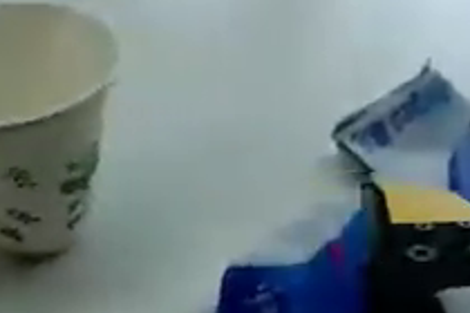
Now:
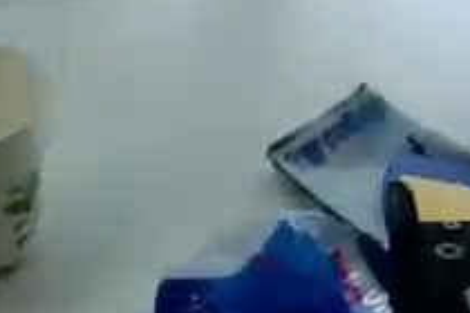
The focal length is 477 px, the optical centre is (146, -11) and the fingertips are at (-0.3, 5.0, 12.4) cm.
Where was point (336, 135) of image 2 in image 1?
[403, 115]
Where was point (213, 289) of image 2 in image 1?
[282, 278]
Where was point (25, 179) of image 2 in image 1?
[84, 154]
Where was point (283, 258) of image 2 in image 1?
[350, 245]
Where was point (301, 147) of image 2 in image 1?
[368, 127]
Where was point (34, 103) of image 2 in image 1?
[102, 67]
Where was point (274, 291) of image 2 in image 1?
[343, 282]
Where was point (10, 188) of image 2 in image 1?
[67, 164]
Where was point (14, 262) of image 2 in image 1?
[62, 246]
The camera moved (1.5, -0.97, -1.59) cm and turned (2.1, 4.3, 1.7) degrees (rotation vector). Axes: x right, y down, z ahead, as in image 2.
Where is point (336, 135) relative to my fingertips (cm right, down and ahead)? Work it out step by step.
Same point in image 1: (403, 115)
Lens distortion: too large to triangulate
Depth by eye ≈ 25.6 cm
Right of the camera ≈ 11.2 cm
Down from the camera ≈ 8.6 cm
From the fingertips = (right, down, depth) − fingertips = (11.2, 8.6, 25.6) − (-0.3, 5.0, 12.4) = (11.5, 3.6, 13.2) cm
Would the fingertips close on that exact spot? no
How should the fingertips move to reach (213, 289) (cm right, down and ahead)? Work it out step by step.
Same point in image 1: (282, 278)
Lens distortion: too large to triangulate
Depth by eye ≈ 15.7 cm
Right of the camera ≈ 2.6 cm
Down from the camera ≈ 11.7 cm
From the fingertips = (right, down, depth) − fingertips = (2.6, 11.7, 15.7) − (-0.3, 5.0, 12.4) = (2.9, 6.7, 3.3) cm
Would the fingertips close on that exact spot? no
